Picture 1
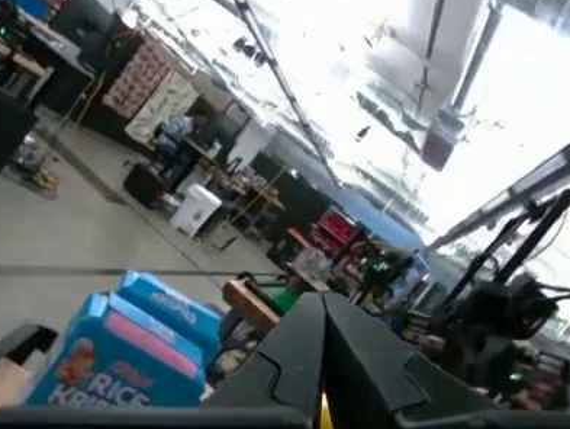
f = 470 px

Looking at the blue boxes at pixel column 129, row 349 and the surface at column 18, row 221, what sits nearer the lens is the blue boxes at pixel column 129, row 349.
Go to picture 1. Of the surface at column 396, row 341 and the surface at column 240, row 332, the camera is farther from the surface at column 240, row 332.
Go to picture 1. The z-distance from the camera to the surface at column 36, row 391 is 23 cm.
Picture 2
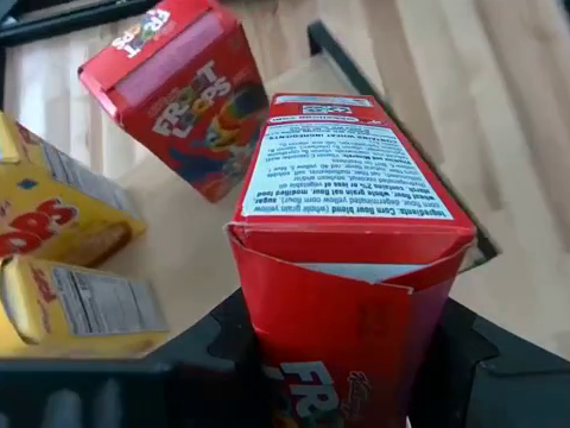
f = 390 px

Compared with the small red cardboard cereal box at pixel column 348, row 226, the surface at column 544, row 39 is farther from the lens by 38 cm.
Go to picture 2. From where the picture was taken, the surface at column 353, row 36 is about 48 cm away.
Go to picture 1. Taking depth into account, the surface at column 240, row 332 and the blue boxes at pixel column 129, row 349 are 170 cm apart.
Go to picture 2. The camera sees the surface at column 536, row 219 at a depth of 39 cm.
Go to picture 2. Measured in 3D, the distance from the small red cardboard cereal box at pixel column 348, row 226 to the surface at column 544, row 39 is 53 cm.
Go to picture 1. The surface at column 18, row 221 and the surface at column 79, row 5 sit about 255 cm from each other.
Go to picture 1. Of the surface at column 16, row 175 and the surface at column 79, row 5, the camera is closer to the surface at column 16, row 175.
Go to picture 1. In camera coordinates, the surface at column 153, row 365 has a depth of 24 cm.
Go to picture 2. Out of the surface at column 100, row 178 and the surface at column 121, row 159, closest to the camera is the surface at column 100, row 178.
